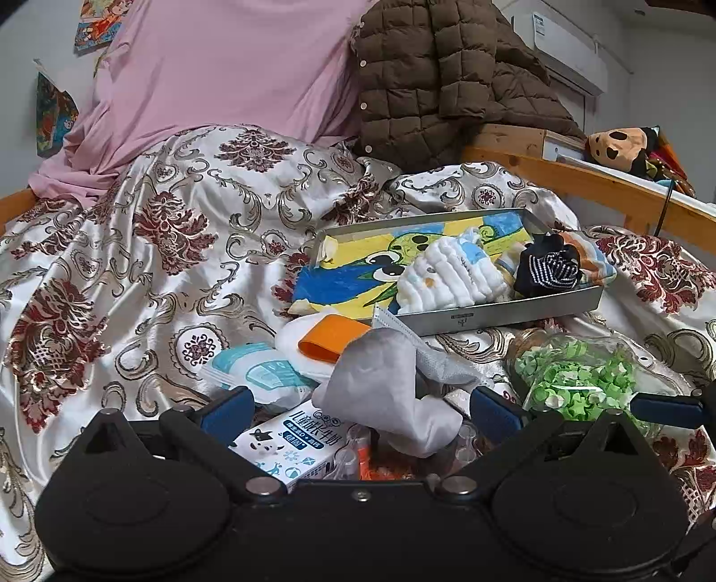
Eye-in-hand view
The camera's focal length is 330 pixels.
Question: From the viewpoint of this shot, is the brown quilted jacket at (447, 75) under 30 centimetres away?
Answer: No.

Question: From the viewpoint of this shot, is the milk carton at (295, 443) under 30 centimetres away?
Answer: Yes.

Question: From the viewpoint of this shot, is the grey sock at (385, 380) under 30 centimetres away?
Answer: Yes.

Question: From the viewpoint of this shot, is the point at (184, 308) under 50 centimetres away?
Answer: Yes.

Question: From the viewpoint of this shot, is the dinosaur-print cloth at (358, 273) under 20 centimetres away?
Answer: No.

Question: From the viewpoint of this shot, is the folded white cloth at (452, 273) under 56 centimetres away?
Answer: Yes.

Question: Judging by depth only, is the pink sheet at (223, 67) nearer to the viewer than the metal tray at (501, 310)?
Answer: No.

